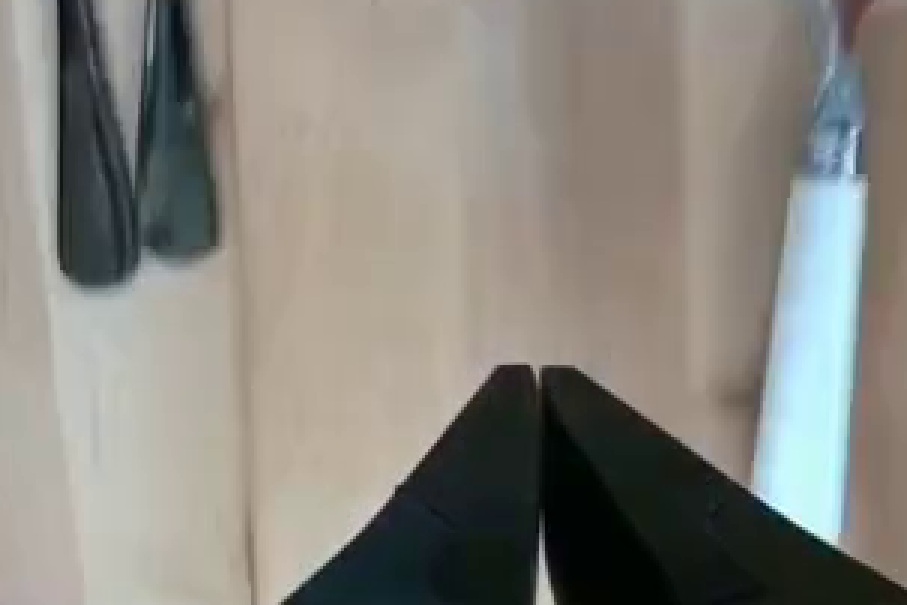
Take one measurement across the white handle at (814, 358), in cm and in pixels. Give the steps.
Real size ≈ 1.5 cm
Endpoints: (771, 355), (855, 361)
Size in pixels = sqrt((855 - 771)^2 + (361 - 355)^2) = 84 px
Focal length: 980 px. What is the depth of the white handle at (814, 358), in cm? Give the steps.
Depth = focal length * real size / size in pixels = 980 * 1.5 / 84 = 17.5 cm
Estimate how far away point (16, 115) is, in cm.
20.6
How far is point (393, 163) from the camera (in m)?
0.199
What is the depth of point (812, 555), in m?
0.066
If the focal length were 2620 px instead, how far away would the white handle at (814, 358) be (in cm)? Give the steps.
Depth = focal length * real size / size in pixels = 2620 * 1.5 / 84 = 46.8 cm
